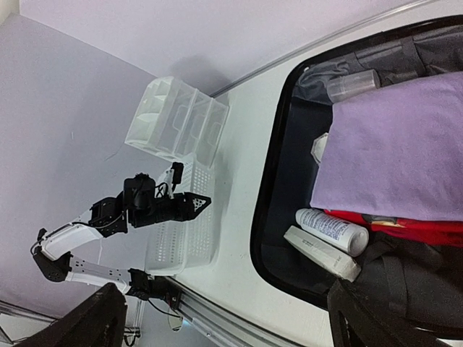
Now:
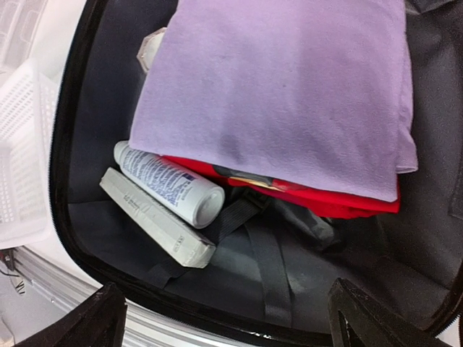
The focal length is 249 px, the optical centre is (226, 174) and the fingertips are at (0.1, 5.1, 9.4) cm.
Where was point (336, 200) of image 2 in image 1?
[436, 228]
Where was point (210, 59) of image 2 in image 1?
[356, 151]
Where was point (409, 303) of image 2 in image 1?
out of view
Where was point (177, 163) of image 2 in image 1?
[339, 217]
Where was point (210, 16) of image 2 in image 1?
[353, 123]
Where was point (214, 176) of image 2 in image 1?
[362, 223]
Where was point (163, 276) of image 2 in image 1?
[323, 288]
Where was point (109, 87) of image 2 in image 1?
[293, 173]
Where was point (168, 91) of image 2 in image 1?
[333, 171]
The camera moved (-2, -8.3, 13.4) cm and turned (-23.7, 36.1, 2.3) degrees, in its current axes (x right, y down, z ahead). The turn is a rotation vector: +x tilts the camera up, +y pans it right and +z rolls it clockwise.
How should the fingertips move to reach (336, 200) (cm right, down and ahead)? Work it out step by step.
Match in image 1: (436, 228)
Lens distortion: too large to triangulate
Depth ≈ 18.9 cm
Right of the camera ≈ 8.9 cm
Down from the camera ≈ 2.1 cm
Offset = (right, down, depth) - fingertips = (8.9, 2.1, 18.9) - (0.1, 5.1, 9.4) = (8.8, -3.0, 9.5) cm
Would the fingertips close on that exact spot? no
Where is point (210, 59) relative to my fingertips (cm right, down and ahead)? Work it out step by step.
Match in image 1: (356, 151)
Lens distortion: too large to triangulate
Depth ≈ 21.2 cm
Right of the camera ≈ -1.5 cm
Down from the camera ≈ -10.5 cm
Offset = (right, down, depth) - fingertips = (-1.5, -10.5, 21.2) - (0.1, 5.1, 9.4) = (-1.6, -15.6, 11.8) cm
Would the fingertips close on that exact spot? no
